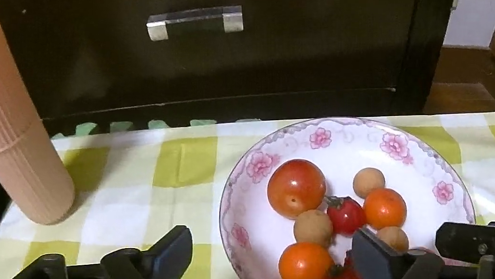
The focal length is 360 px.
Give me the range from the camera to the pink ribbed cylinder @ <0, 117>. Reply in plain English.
The camera is separated from the pink ribbed cylinder @ <0, 117> by 189 millimeters.
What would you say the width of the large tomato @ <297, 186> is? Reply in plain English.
For the large tomato @ <297, 186>, the width is 43 millimeters.
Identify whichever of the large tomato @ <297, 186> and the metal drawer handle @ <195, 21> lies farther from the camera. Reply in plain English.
Of the pair the large tomato @ <297, 186> and the metal drawer handle @ <195, 21>, the one farther out is the metal drawer handle.
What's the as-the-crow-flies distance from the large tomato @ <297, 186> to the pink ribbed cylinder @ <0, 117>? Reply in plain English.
A string stretched from the large tomato @ <297, 186> to the pink ribbed cylinder @ <0, 117> would measure 215 millimeters.
